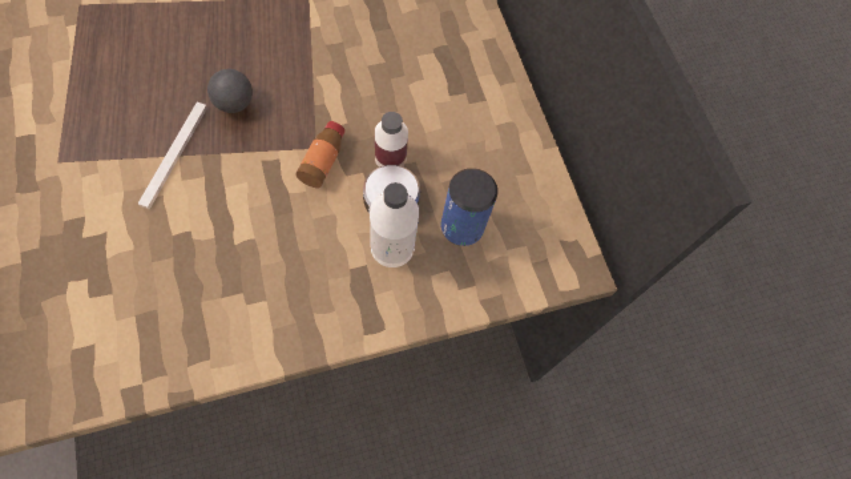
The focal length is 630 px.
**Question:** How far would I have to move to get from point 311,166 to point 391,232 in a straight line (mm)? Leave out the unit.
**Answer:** 197

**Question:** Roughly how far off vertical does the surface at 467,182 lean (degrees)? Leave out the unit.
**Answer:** 90

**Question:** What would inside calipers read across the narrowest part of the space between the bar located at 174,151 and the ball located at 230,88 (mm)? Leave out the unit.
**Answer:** 16

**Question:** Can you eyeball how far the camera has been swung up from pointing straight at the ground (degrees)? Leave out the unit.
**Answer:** 24

